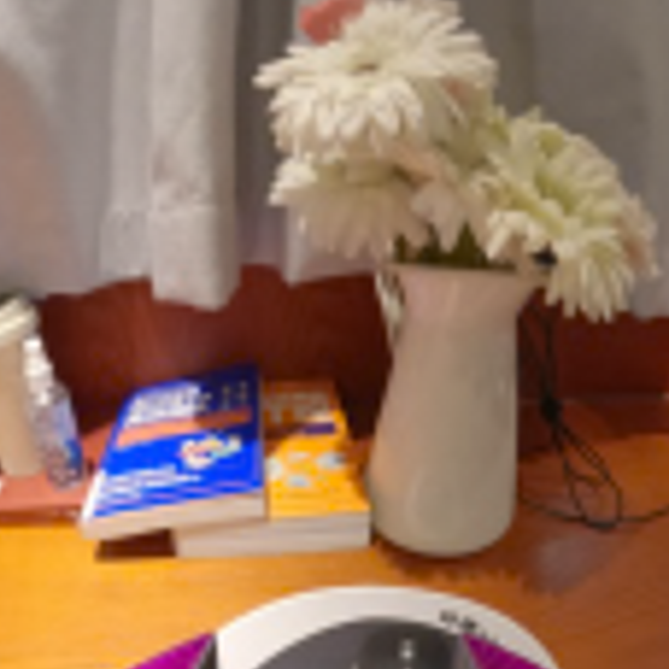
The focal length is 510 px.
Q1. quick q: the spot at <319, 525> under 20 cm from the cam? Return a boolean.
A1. false

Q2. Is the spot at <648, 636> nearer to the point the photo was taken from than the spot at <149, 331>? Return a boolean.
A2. true

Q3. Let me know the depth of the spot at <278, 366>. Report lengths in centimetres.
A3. Somewhere near 54.9 cm.

